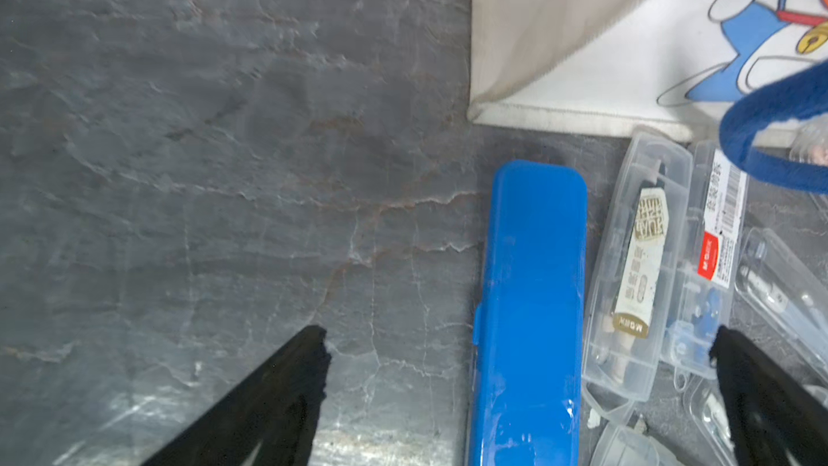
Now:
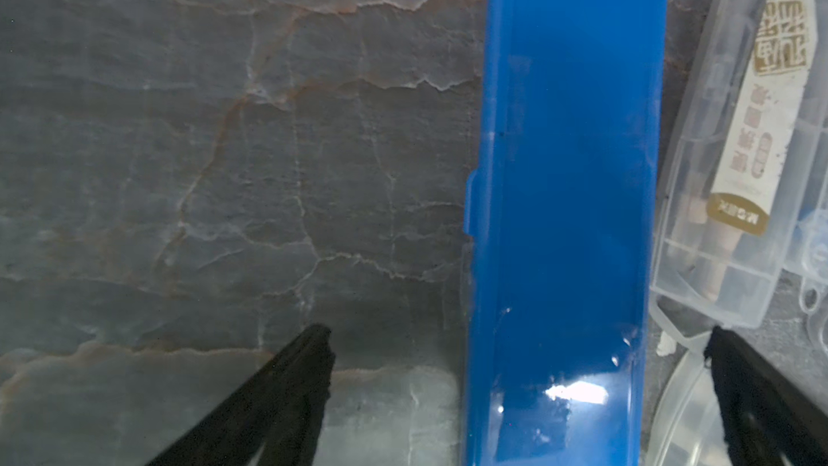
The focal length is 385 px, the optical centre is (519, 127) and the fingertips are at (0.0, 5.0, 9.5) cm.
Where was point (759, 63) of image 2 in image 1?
[637, 234]
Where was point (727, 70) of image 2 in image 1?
[621, 237]
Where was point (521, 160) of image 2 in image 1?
[508, 295]
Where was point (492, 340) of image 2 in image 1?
[489, 412]
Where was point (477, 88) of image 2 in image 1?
[480, 249]
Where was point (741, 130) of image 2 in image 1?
[629, 274]
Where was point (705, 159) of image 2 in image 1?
[611, 291]
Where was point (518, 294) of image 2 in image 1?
[507, 379]
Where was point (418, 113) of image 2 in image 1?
[445, 266]
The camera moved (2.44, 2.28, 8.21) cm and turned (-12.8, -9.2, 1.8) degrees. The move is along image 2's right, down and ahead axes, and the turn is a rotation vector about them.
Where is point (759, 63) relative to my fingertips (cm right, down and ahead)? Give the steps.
Match in image 1: (637, 234)
Lens distortion: small, but non-square pixels can throw off triangulation
Depth: about 11.4 cm
Right of the camera = (x - centre x) * depth / focal length = (759 - 519) * 11.4 / 385 = 7.1 cm
Down from the camera = (y - centre y) * depth / focal length = (63 - 127) * 11.4 / 385 = -1.9 cm
From the fingertips = (right, down, depth) - fingertips = (7.1, -1.9, 11.4) - (0.0, 5.0, 9.5) = (7.1, -6.9, 1.9) cm
Would the fingertips close on that exact spot? no
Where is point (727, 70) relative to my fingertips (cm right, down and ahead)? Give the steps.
Match in image 1: (621, 237)
Lens distortion: small, but non-square pixels can throw off triangulation
Depth: about 11.4 cm
Right of the camera = (x - centre x) * depth / focal length = (727 - 519) * 11.4 / 385 = 6.2 cm
Down from the camera = (y - centre y) * depth / focal length = (70 - 127) * 11.4 / 385 = -1.7 cm
From the fingertips = (right, down, depth) - fingertips = (6.2, -1.7, 11.4) - (0.0, 5.0, 9.5) = (6.2, -6.7, 1.9) cm
Would the fingertips close on that exact spot? no
